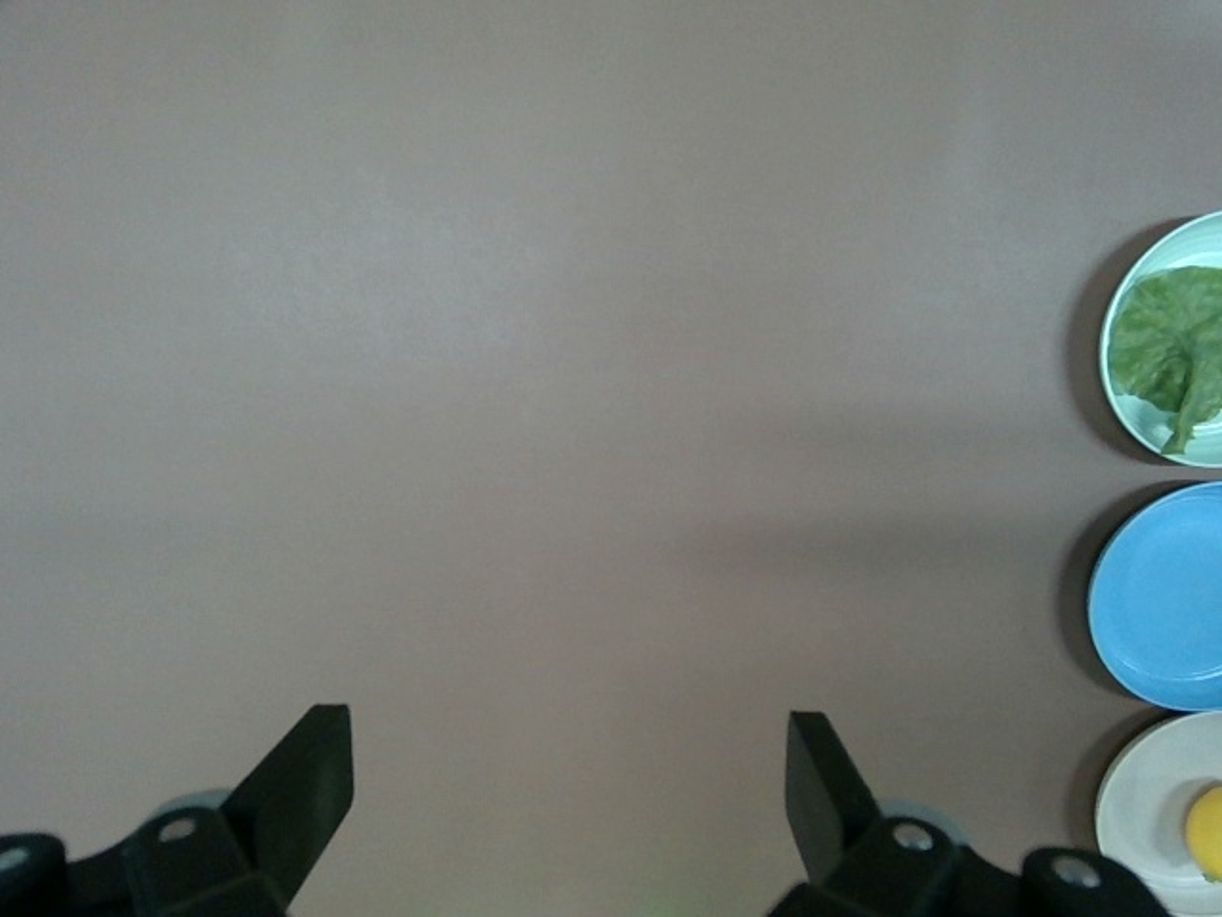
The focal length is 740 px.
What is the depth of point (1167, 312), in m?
0.571
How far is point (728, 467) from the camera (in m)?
0.622
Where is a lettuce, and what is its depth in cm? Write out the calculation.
Pixel: (1165, 348)
Edges: (1164, 272), (1164, 453)
Span in pixels = 453 - 272 = 181 px
Physical span ~ 14.3 cm
Depth = focal length * physical span / span in pixels = 740 * 14.3 / 181 = 58.5 cm
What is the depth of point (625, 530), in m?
0.633
